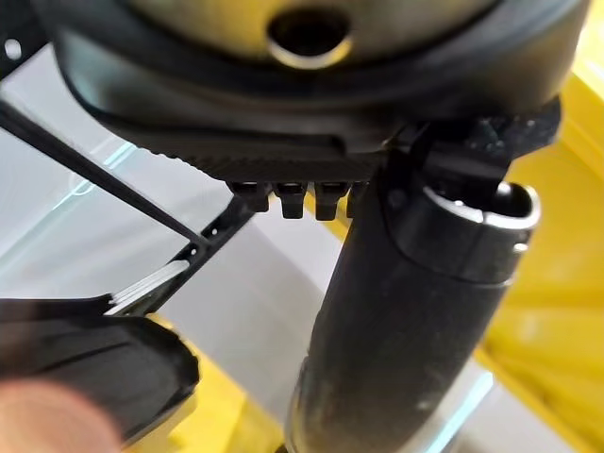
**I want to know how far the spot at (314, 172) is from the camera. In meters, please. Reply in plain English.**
The camera sees the spot at (314, 172) at a depth of 0.076 meters.

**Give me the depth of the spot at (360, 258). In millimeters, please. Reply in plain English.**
Seen from the camera, the spot at (360, 258) lies at a depth of 62 millimeters.

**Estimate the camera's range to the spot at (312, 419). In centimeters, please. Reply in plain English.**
The spot at (312, 419) sits 8.3 centimeters from the camera.

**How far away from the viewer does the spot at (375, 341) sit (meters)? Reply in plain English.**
The spot at (375, 341) sits 0.065 meters from the camera.

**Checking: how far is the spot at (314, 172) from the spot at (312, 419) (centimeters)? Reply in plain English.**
The straight-line distance between the spot at (314, 172) and the spot at (312, 419) is 7.0 centimeters.

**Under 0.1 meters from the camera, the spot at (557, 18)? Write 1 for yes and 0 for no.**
1

